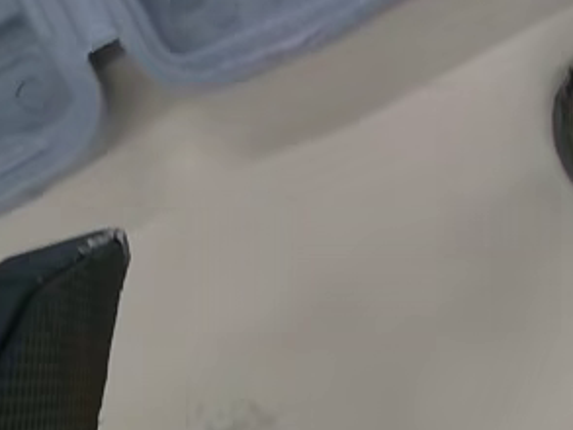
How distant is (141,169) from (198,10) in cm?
3.9

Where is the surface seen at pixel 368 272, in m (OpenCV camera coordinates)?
(0.019, 0.013, 0.175)

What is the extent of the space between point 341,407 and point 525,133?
7.5 cm

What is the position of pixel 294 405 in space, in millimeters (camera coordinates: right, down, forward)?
(2, 43, 178)

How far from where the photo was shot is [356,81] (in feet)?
0.57

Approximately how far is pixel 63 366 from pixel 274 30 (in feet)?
0.32

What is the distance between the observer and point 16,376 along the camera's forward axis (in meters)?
0.07

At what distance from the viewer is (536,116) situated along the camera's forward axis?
172 millimetres

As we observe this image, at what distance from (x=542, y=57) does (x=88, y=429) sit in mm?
131

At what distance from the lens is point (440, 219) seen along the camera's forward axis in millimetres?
174

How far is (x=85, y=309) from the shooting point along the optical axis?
0.09 metres

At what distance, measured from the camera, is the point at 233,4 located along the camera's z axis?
0.17 m

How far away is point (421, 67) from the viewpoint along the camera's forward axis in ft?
0.57

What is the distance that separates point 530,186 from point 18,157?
0.11 meters

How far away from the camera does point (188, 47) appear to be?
0.539 feet

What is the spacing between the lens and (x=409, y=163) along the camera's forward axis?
17.4 centimetres

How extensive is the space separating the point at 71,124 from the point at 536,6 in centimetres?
10.6

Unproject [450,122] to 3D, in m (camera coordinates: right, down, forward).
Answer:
(0.037, -0.021, 0.174)
